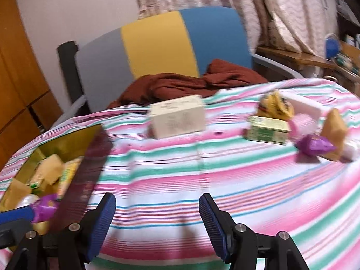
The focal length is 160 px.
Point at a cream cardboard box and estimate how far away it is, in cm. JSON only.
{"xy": [178, 119], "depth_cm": 26.6}
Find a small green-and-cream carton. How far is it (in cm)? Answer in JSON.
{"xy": [268, 128], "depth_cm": 20.2}
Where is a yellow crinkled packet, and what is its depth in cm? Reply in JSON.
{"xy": [276, 107], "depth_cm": 20.6}
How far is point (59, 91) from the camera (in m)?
1.225
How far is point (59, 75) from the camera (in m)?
1.126
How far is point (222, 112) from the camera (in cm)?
30.3
